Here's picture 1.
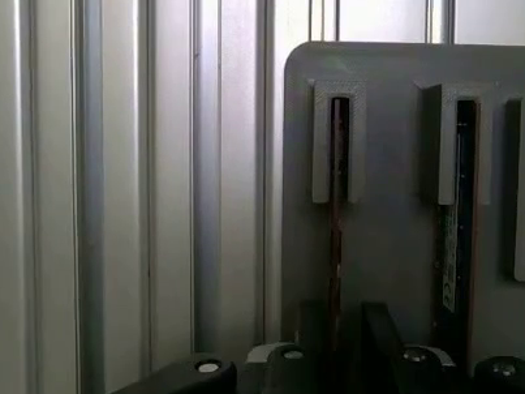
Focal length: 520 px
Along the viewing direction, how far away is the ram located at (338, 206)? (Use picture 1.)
6.0in.
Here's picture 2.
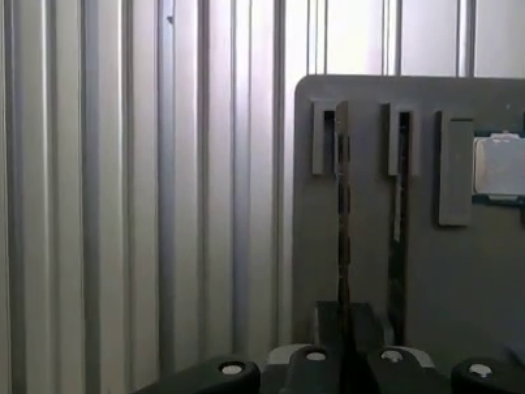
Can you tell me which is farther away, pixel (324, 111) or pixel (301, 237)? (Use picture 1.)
Pixel (301, 237).
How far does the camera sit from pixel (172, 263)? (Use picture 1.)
7.2in.
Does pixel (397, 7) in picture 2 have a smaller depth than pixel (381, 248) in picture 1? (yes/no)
No.
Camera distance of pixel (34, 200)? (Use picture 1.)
7.2in.
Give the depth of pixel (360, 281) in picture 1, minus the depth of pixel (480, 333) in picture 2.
-3.9in.
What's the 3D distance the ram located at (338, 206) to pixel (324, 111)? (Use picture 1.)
1.1in.
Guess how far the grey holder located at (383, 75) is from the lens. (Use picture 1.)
6.3in.
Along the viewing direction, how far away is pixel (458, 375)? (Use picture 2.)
4.1in.
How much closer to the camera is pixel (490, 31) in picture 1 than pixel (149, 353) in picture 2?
4.9in.
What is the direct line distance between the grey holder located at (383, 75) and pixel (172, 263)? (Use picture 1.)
3.7in.
